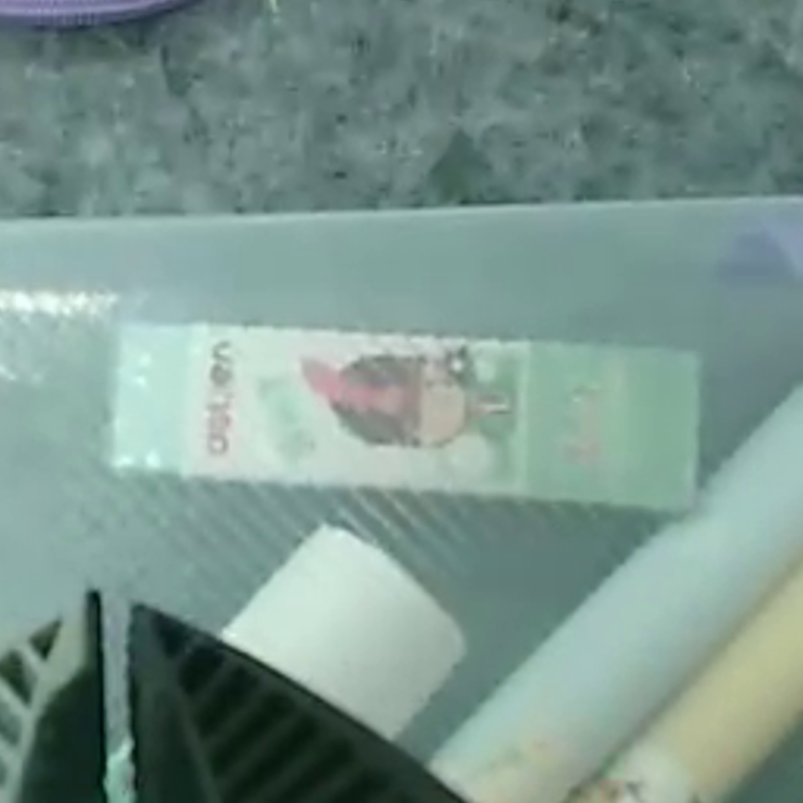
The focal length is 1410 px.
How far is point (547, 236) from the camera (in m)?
0.169
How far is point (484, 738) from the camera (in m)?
0.149
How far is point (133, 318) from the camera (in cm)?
16.6
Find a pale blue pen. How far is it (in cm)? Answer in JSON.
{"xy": [559, 716], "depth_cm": 14.9}
